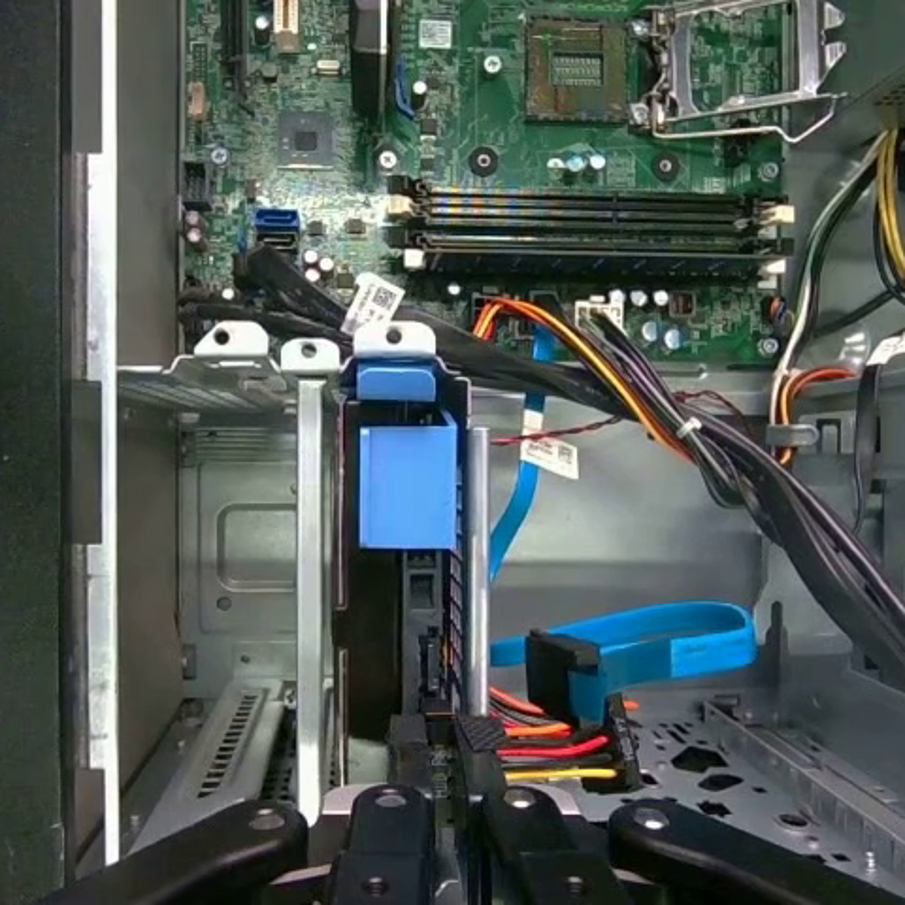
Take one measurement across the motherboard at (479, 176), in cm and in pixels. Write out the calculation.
Physical size: about 24.4 cm
Edges: (183, 167), (782, 186)
Apparent size = sqrt((782 - 183)^2 + (186 - 167)^2) = 599 px
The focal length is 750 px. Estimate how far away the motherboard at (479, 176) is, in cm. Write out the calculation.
Distance = focal length * physical size / apparent size = 750 * 24.4 / 599 = 30.6 cm
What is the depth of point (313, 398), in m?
0.161
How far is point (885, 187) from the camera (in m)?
0.289
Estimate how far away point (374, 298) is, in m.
0.227
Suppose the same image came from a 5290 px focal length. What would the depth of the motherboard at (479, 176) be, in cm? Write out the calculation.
Distance = focal length * physical size / apparent size = 5290 * 24.4 / 599 = 215.5 cm
